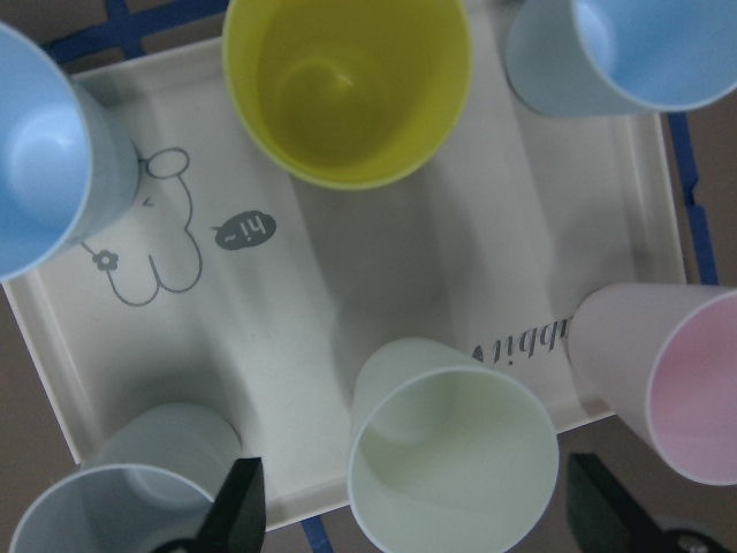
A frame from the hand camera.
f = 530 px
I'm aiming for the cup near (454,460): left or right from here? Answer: right
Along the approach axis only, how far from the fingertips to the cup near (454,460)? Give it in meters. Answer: 0.09
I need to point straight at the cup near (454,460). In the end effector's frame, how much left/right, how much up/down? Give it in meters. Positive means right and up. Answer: 0.03, -0.04
